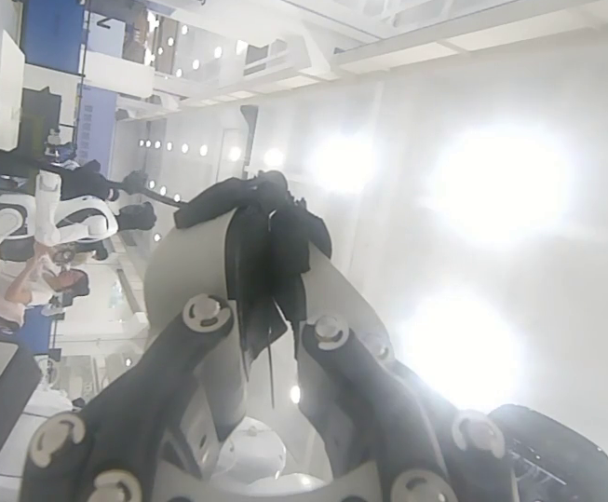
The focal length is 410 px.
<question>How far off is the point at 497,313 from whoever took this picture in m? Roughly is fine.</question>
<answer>5.6</answer>
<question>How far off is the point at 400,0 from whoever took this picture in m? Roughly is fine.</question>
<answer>7.0</answer>
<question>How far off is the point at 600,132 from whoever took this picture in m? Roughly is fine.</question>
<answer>4.8</answer>
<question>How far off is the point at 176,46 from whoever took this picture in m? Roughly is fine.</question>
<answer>8.0</answer>
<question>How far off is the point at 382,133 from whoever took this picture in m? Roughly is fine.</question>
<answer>7.3</answer>
